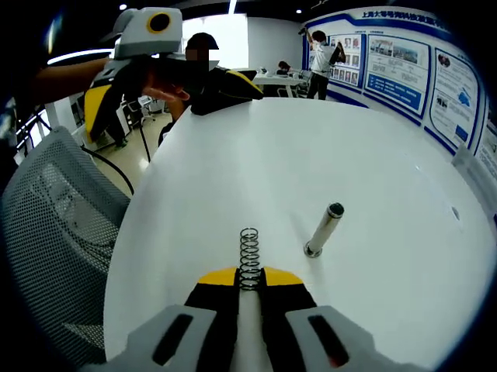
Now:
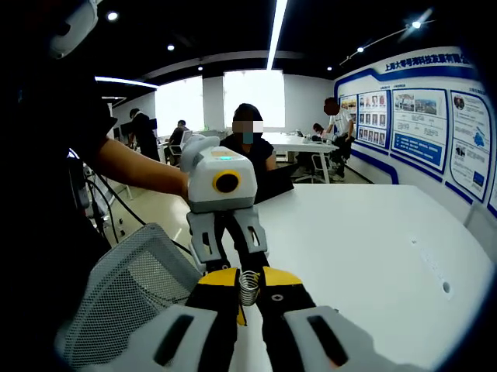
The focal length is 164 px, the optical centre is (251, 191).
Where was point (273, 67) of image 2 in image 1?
[236, 11]
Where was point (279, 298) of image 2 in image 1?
on the gripper
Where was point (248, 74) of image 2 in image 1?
[208, 20]
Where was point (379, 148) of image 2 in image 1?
[351, 87]
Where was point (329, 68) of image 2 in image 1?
[299, 11]
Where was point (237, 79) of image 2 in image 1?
[196, 26]
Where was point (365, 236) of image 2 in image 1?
[346, 137]
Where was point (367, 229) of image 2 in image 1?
[347, 132]
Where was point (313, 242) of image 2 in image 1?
[276, 137]
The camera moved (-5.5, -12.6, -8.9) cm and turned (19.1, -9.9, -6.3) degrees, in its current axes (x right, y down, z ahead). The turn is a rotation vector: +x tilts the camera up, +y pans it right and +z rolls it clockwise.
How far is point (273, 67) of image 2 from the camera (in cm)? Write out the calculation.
Match in image 1: (236, 11)
Lens distortion: too large to triangulate
Depth by eye ≈ 366.9 cm
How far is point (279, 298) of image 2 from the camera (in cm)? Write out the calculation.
Match in image 1: it moves with the camera, so can't triangulate
Depth by eye ≈ 6.6 cm
